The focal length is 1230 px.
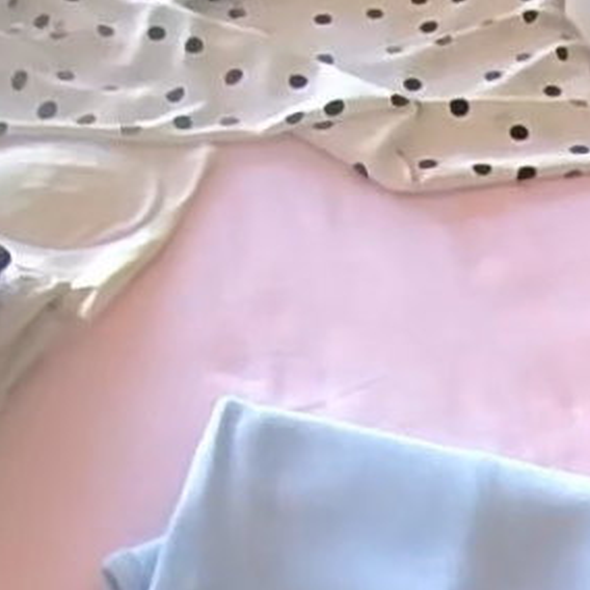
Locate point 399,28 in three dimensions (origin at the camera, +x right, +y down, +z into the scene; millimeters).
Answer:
(67, -170, 800)

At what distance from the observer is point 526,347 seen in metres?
0.61

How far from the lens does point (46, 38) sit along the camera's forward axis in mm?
767

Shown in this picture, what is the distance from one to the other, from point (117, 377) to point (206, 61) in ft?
0.80

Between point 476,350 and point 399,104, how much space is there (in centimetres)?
16.6

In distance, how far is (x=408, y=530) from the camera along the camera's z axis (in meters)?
0.50

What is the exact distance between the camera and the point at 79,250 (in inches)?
25.19

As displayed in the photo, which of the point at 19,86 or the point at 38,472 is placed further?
the point at 19,86

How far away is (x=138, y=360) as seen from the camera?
590 millimetres

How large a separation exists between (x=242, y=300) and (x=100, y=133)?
0.15 m

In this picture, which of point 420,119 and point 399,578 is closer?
point 399,578

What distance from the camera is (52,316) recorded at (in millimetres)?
588

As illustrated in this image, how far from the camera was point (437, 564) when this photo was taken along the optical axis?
0.49 m

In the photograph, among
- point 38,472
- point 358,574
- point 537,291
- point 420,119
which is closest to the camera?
point 358,574

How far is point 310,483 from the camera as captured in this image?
1.692 feet

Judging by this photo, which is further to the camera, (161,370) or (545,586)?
(161,370)

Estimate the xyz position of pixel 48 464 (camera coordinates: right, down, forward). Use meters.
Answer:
(-0.112, 0.077, 0.552)

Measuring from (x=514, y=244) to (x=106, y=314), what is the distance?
21.7 cm

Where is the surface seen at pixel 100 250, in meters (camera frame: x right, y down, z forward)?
(-0.101, -0.023, 0.640)

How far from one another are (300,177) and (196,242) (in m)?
0.07

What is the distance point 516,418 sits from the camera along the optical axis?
57.8 centimetres

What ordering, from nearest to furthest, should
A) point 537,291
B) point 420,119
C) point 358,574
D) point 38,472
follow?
point 358,574
point 38,472
point 537,291
point 420,119

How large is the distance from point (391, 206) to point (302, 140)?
0.07m
